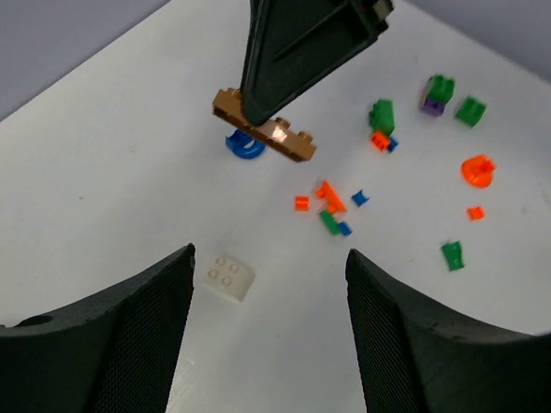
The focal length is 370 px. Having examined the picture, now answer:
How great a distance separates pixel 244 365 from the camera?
367 millimetres

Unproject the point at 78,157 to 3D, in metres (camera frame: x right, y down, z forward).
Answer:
(-0.235, -0.058, 0.438)

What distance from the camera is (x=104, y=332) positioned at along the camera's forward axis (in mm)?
77

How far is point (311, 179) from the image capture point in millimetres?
467

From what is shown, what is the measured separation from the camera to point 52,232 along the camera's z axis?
0.397 meters

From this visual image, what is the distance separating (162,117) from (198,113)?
4.7cm

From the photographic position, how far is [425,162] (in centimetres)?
50.2

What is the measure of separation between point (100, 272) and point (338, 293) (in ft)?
0.845

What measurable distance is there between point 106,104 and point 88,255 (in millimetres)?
202

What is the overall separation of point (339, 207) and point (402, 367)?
1.187 feet

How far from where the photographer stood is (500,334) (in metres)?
0.067

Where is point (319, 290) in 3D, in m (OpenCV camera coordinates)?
(0.049, 0.094, 0.409)

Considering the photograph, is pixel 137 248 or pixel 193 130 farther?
pixel 193 130

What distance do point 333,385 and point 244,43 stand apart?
0.476m

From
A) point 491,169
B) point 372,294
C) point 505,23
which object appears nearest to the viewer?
point 372,294

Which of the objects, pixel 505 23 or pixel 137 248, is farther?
pixel 505 23

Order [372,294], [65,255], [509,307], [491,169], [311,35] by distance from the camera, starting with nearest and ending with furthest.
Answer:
[372,294] < [311,35] < [65,255] < [509,307] < [491,169]

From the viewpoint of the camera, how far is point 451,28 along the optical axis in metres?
0.632

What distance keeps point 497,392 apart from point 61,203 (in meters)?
0.454

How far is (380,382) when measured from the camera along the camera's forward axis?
9.4cm

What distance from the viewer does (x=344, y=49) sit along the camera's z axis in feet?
0.649

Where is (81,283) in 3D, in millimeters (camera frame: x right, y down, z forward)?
(-201, 80, 380)

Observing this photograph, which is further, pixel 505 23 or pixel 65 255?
pixel 505 23
